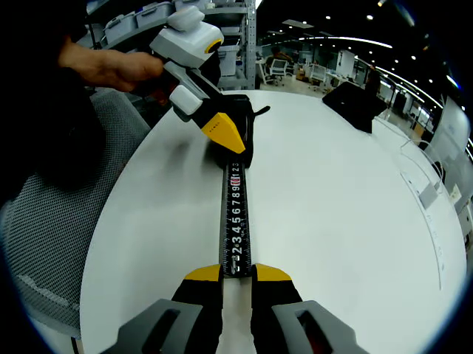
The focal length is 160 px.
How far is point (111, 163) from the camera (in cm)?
21.8
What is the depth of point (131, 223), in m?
0.153
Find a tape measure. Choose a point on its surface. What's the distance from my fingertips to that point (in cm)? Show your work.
Where the fingertips would meet: pixel (242, 258), depth ≈ 12.5 cm
Tape measure: pixel (235, 250), depth ≈ 11.8 cm
Forward = object depth - fingertip depth = 11.8 - 12.5 = -0.7 cm
Right of the fingertips ≈ -0.6 cm
Down from the fingertips ≈ -1.1 cm
Distance = sqrt(forward^2 + right^2 + down^2) = sqrt((-0.7)^2 + (-0.6)^2 + (-1.1)^2) = 1.4 cm
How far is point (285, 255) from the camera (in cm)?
13.4
